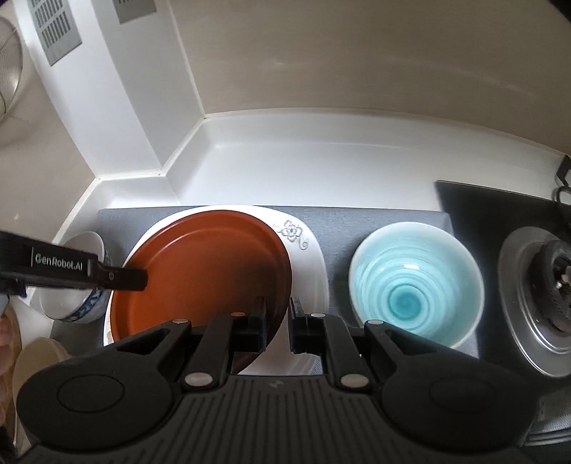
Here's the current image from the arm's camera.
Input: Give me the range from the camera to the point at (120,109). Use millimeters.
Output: 247 mm
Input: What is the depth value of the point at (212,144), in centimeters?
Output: 41.9 cm
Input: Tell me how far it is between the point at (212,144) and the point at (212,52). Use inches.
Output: 6.3 in
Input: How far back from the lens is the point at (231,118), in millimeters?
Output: 384 mm
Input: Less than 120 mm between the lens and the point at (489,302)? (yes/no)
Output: no
